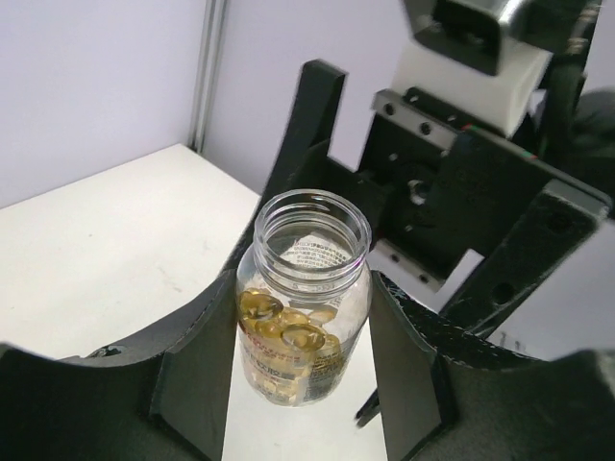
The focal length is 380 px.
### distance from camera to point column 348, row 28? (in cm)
62.1 cm

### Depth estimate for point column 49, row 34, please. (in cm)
49.3 cm

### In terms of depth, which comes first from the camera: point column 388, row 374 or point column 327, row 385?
point column 388, row 374

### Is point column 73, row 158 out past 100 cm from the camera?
no

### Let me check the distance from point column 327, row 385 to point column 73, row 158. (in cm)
66.3 cm

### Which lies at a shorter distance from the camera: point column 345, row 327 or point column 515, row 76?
point column 345, row 327

